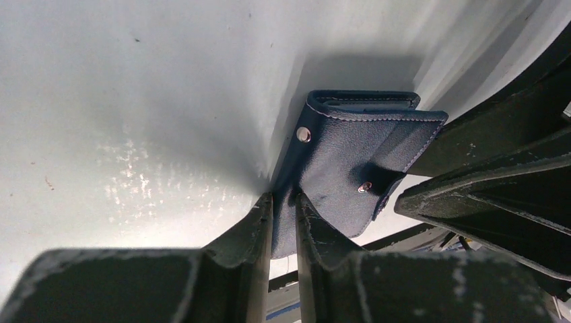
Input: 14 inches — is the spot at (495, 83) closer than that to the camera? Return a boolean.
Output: True
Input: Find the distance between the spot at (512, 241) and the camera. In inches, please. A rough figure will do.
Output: 6 inches.
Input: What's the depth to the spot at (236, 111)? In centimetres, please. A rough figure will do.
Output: 11 centimetres.
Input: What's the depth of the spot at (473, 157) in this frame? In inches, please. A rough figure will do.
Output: 7 inches.
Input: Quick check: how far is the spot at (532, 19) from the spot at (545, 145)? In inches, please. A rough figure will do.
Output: 3 inches.
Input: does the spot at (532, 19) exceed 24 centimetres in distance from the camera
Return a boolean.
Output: False
